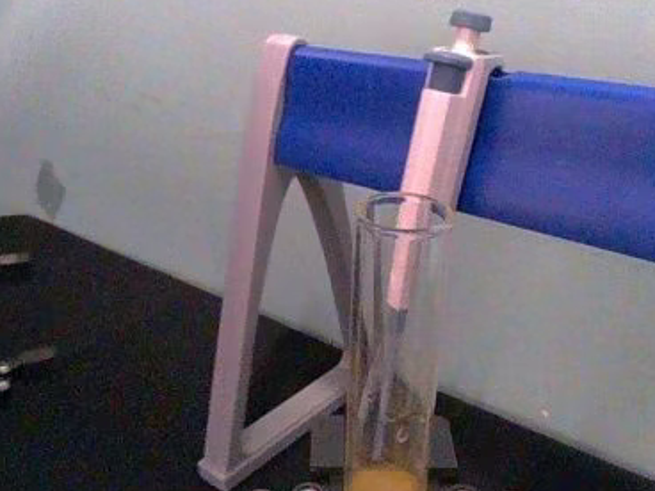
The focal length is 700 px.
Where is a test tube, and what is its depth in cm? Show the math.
Pixel: (406, 287)
Opposite edges: (349, 383), (434, 389)
Size in pixels = √((434 - 349)² + (389 - 383)²) = 85 px
Real size ≈ 1.5 cm
Distance = focal length · real size / size in pixels = 700 · 1.5 / 85 = 12.4 cm
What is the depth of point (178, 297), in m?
0.674
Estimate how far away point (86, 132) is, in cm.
75.0
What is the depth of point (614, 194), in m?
0.285
